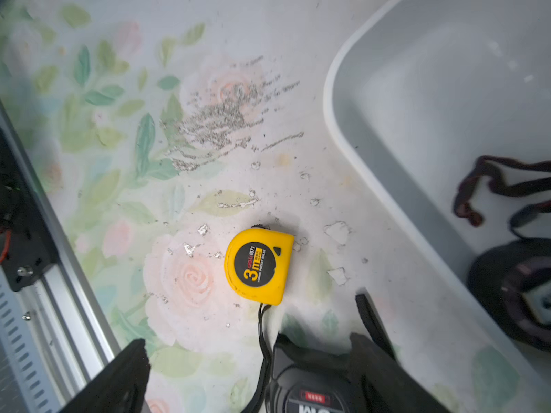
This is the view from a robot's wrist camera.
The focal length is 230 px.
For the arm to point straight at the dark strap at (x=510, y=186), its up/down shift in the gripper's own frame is 1 inch up.
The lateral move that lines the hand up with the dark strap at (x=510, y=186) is 8 inches to the right.
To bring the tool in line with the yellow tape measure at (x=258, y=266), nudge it right.
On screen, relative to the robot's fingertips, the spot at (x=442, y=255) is higher.
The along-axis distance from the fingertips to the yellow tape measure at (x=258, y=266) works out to 4 inches.
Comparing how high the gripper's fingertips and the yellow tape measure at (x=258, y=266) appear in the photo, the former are lower.
